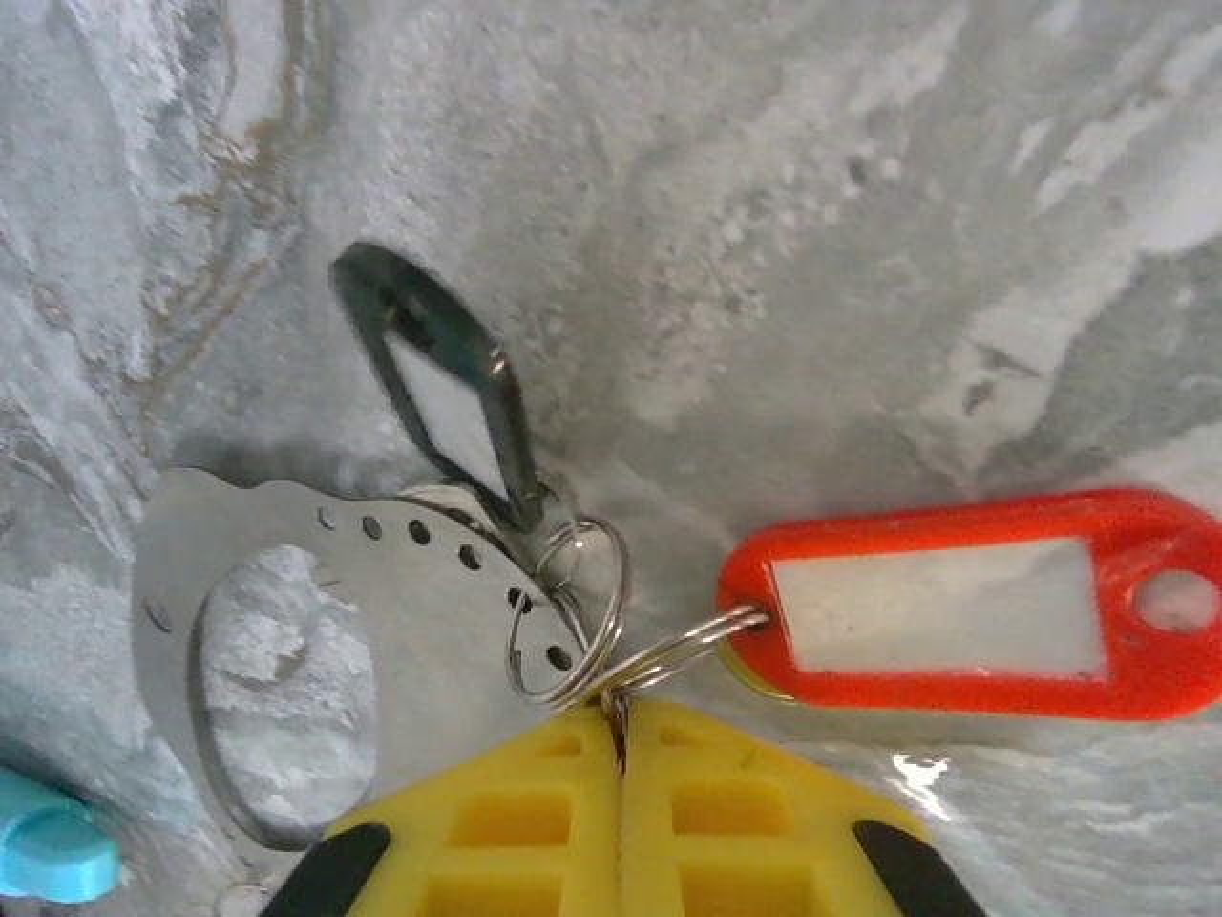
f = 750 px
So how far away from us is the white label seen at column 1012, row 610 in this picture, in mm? Relative to the camera, the white label seen at column 1012, row 610 sits at a depth of 73 mm.
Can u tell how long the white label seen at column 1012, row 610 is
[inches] End to end, the white label seen at column 1012, row 610 spans about 1.2 in.
